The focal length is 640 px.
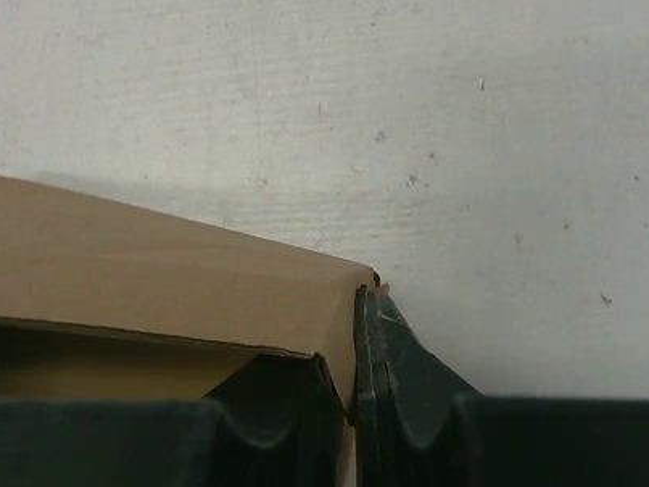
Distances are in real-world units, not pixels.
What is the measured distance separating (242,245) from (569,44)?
12.7cm

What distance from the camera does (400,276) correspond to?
20.1 centimetres

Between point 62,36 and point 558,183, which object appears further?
point 62,36

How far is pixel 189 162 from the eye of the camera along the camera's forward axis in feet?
0.70

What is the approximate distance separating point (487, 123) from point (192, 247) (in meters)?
0.10

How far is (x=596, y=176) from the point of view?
199 mm

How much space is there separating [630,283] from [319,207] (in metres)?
0.10

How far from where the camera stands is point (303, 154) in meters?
0.21

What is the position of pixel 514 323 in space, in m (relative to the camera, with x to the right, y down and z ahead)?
(0.059, 0.024, 0.195)

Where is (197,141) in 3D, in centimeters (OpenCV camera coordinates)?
(-4.3, -3.5, 21.4)

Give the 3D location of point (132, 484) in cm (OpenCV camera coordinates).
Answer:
(-0.9, 1.1, 3.1)

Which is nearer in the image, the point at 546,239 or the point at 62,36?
the point at 546,239

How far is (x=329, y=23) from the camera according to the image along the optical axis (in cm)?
21.5

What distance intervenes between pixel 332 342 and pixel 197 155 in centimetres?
12.0

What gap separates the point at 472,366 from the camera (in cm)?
19.5

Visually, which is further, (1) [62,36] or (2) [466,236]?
(1) [62,36]

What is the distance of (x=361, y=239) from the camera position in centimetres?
20.4

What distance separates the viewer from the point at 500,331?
19.5cm

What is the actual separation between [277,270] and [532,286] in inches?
3.12

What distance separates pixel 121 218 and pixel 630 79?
0.562 feet

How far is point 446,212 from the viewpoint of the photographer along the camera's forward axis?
20.2 centimetres
